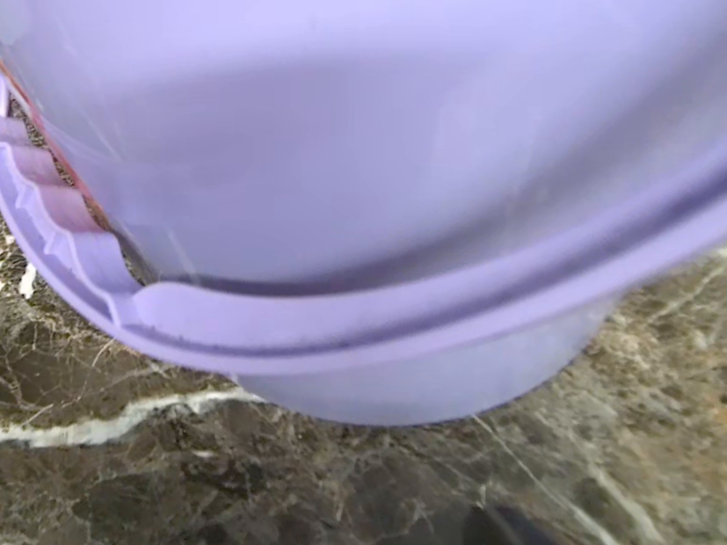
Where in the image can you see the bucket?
(306, 4)

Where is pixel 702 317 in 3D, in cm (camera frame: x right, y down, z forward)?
(8.8, 1.0, 20.4)

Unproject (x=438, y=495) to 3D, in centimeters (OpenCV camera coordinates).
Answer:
(1.6, 5.3, 17.4)

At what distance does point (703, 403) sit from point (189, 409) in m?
0.136

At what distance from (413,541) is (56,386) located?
0.381 feet

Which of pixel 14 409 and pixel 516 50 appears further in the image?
pixel 14 409

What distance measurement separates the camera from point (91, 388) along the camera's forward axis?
18.6 centimetres

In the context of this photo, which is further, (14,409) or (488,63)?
(14,409)

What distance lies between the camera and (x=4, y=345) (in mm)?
194

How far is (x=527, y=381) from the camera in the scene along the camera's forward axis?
179mm

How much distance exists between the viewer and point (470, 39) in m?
0.068

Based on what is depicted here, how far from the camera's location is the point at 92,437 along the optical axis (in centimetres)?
17.8

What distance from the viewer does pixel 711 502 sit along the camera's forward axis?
17.7 cm

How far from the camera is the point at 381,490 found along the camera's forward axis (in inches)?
6.85

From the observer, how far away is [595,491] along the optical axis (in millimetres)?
177

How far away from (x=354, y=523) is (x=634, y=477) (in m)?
0.068
